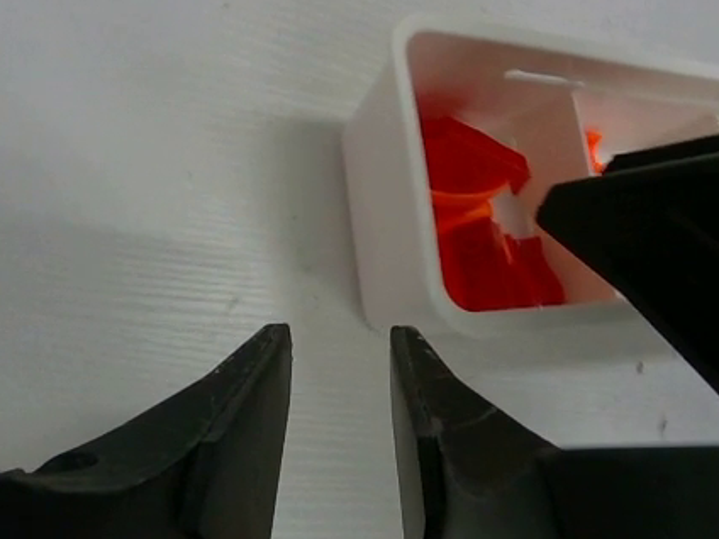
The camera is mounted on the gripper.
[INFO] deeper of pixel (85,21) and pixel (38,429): Pixel (85,21)
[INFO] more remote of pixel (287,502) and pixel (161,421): Pixel (287,502)
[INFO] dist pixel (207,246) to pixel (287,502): 8.5cm
